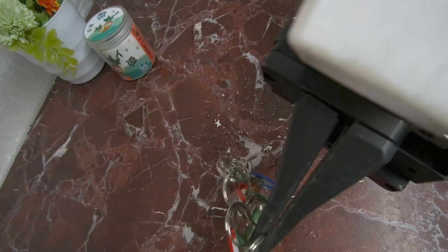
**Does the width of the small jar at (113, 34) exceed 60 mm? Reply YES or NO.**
YES.

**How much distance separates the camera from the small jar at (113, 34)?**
0.347 m.

